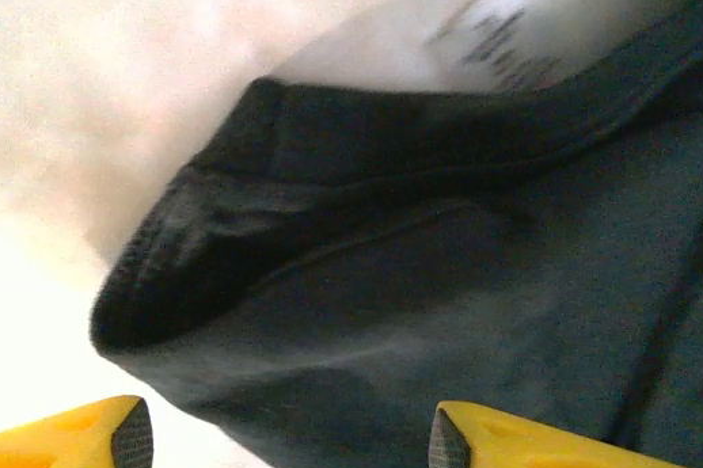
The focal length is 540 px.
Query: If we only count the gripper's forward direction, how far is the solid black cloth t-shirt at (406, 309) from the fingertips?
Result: 2.7 cm
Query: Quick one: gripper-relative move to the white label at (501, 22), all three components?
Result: 4.9 cm right, then 6.1 cm up, then 6.4 cm forward
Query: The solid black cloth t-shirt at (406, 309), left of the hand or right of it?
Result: right
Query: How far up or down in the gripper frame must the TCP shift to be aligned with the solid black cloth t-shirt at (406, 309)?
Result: 0.6 cm up
